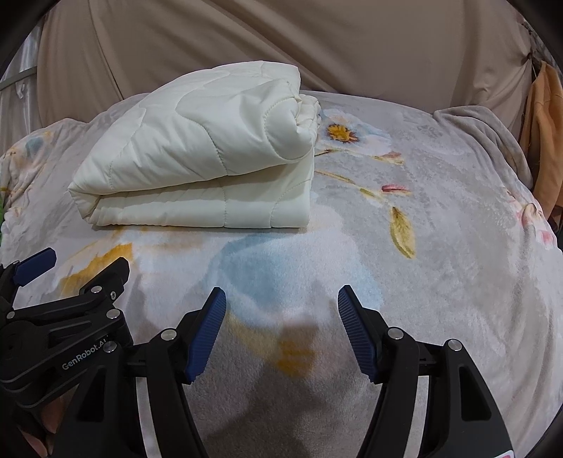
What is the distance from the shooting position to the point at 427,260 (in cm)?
16.2

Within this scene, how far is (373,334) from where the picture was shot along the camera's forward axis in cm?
7.5

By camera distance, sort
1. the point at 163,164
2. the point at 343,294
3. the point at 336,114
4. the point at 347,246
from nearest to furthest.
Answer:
the point at 343,294 → the point at 163,164 → the point at 347,246 → the point at 336,114

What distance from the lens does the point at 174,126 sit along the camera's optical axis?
0.124m

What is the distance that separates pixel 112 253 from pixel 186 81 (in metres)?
0.194

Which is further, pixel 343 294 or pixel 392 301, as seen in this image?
pixel 392 301

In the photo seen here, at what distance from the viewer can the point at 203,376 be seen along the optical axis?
0.333 feet

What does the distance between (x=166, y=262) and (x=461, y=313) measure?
24.4 centimetres

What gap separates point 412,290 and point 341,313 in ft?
0.242

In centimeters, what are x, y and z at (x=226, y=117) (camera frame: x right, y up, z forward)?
(-3.6, 7.4, 11.9)

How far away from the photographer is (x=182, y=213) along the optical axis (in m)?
0.166

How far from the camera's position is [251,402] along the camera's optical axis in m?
0.092

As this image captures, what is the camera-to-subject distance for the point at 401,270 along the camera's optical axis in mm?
156

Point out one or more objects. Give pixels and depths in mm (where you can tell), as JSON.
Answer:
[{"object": "orange garment", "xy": [544, 141]}, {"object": "comforter", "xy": [197, 155], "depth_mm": 127}, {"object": "tan curtain", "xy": [282, 42]}]

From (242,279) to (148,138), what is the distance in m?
0.128

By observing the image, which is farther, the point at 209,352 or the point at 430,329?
the point at 430,329

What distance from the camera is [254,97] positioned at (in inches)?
4.84

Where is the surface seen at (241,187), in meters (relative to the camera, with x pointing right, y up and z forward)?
(-0.033, 0.038, 0.166)
